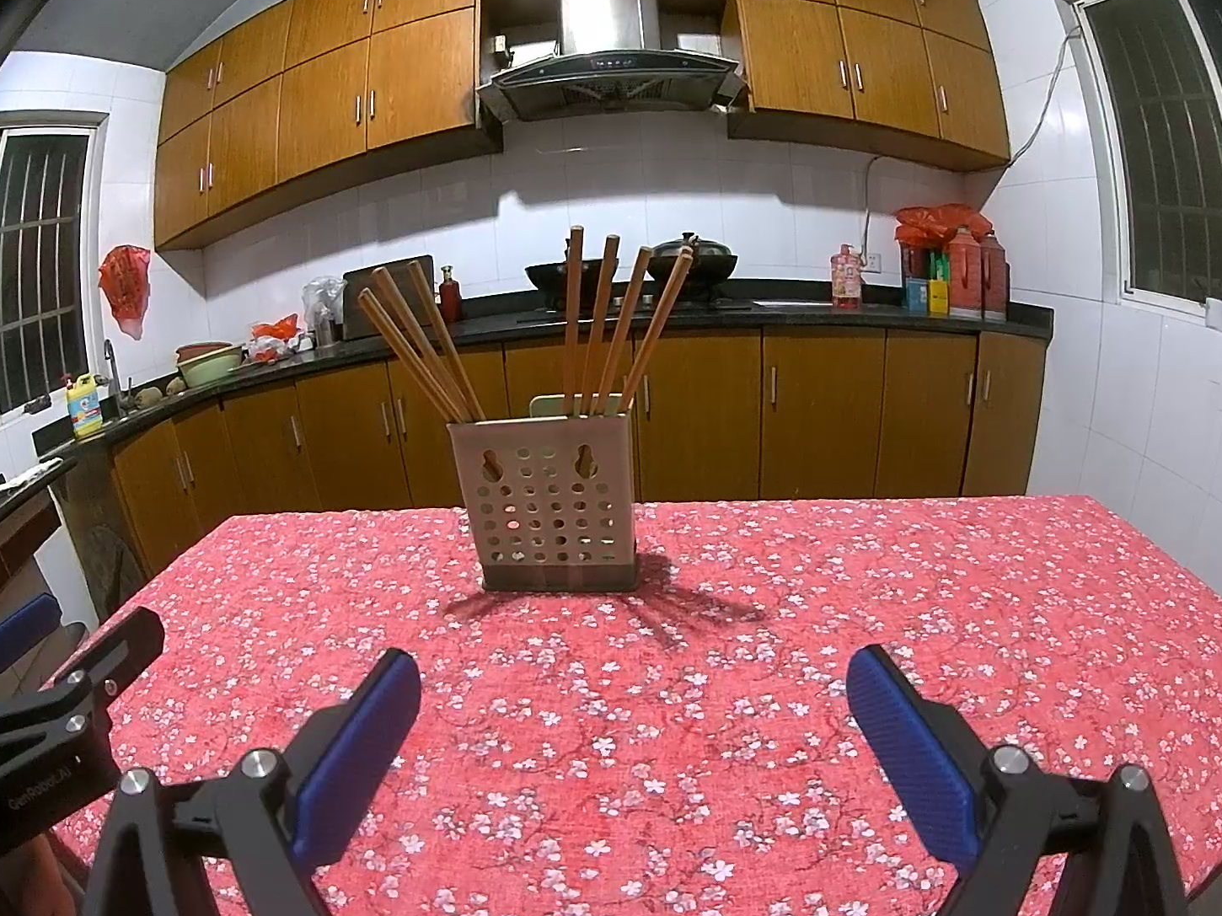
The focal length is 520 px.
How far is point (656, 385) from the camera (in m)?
1.483
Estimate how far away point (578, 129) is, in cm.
161.3
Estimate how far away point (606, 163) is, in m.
1.678
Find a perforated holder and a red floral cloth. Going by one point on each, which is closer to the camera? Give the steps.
Perforated holder: at (545, 487), depth ≈ 37.2 cm
Red floral cloth: at (635, 806), depth ≈ 22.6 cm
Compare the depths: 22.6 < 37.2
Closer to the camera: red floral cloth
